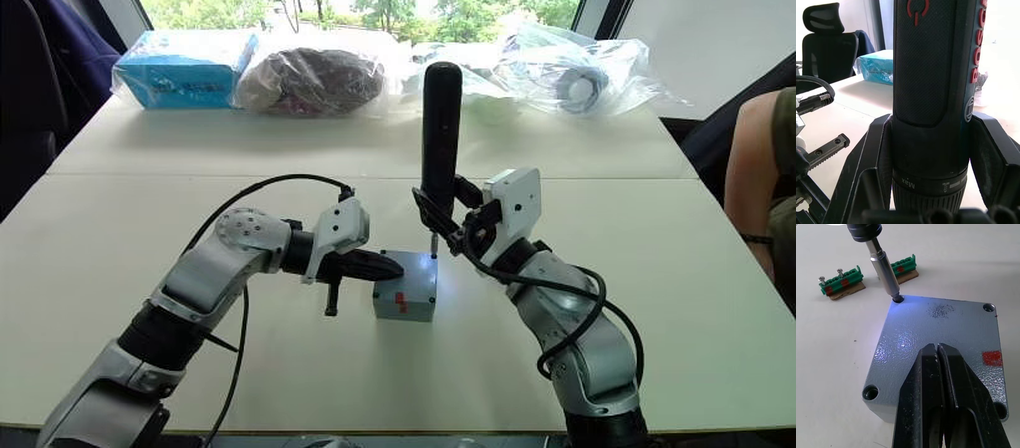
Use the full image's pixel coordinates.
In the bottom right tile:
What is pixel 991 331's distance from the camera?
11.2 cm

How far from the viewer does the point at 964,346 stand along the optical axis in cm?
10.8

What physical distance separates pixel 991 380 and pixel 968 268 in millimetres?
178

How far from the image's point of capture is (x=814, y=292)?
8.73 inches

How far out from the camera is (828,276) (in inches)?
9.32

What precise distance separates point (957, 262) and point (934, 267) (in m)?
0.032

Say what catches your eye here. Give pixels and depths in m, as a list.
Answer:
- grey lid [942, 329]: 0.116 m

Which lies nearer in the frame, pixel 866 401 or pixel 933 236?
pixel 866 401

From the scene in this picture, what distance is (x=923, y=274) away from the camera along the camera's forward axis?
0.751 feet

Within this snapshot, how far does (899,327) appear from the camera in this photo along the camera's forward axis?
0.390ft

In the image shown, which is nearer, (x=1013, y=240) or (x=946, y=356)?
(x=946, y=356)

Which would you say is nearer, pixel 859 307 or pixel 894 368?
pixel 894 368

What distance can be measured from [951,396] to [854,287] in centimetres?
19.4

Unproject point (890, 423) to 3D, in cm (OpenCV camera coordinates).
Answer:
(-1.3, 6.5, 13.8)

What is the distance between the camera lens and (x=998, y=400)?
8.8cm

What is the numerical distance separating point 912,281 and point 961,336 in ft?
0.435

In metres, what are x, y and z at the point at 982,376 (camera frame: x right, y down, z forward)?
(0.040, 0.022, 0.097)

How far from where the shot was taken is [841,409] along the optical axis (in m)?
0.146
